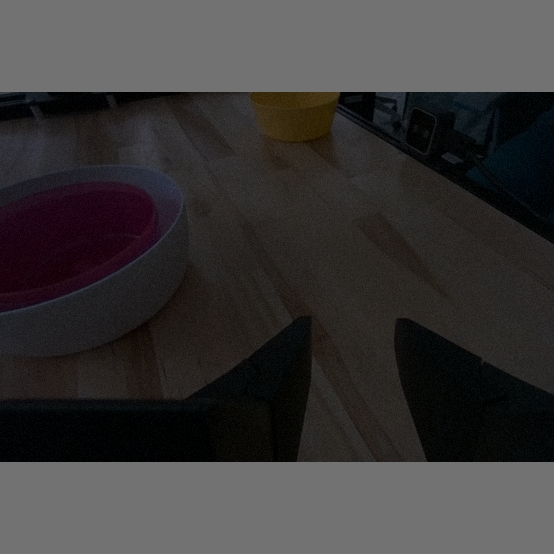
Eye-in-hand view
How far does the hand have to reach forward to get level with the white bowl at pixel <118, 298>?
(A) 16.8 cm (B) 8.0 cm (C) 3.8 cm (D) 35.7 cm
(B)
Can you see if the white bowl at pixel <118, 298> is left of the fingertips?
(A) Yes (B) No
(A)
